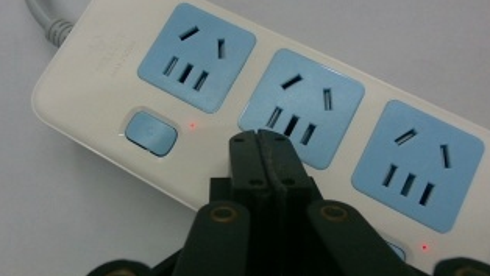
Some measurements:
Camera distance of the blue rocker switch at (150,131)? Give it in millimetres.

Somewhere near 121 millimeters.

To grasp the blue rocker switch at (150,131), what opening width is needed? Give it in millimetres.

Looks like 11 millimeters.

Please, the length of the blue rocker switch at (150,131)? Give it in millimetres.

It measures roughly 18 millimeters.

